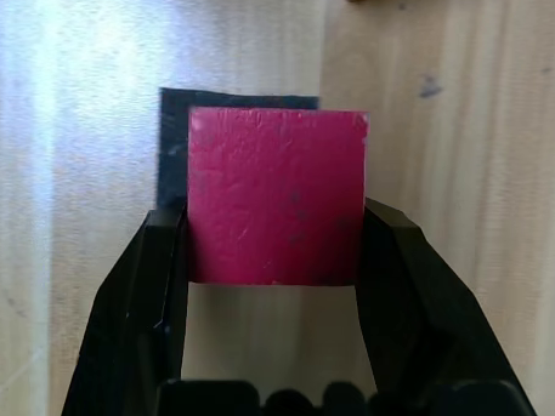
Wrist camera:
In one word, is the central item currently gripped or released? Gripped
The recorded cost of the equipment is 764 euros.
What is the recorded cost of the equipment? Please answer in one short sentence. The recorded cost of the equipment is 764 euros.
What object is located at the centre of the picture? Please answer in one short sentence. It is a reddish-pink block with a square face.
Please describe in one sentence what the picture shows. The picture shows a black gripper holding a reddish-pink block above a light wooden surface, with a dark square partly visible behind the block.
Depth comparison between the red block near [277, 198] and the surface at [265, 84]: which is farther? the surface at [265, 84]
